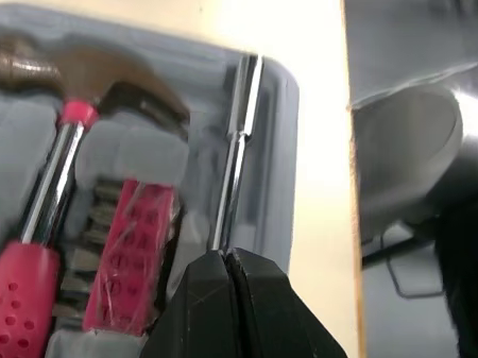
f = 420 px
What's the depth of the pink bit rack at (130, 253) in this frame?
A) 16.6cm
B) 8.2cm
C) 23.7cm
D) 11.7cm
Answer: D) 11.7cm
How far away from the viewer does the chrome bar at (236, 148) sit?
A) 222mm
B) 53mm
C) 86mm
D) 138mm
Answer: D) 138mm
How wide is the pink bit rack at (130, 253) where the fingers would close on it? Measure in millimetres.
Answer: 17mm
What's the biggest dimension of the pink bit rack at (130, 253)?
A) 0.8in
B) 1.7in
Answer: B) 1.7in
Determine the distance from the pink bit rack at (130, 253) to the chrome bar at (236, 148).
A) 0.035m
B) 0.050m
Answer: B) 0.050m
